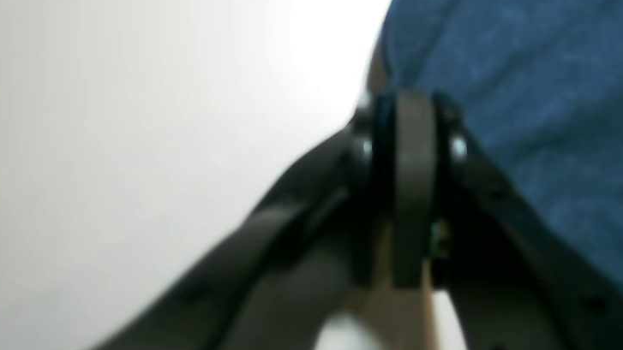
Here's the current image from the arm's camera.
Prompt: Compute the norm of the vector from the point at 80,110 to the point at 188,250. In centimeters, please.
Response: 4.1 cm

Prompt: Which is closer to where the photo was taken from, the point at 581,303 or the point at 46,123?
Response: the point at 581,303

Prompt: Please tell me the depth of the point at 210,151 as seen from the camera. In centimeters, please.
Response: 11.6 cm

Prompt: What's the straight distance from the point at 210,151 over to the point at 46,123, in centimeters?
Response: 3.7 cm

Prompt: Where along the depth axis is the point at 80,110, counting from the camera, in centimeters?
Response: 11.9 cm

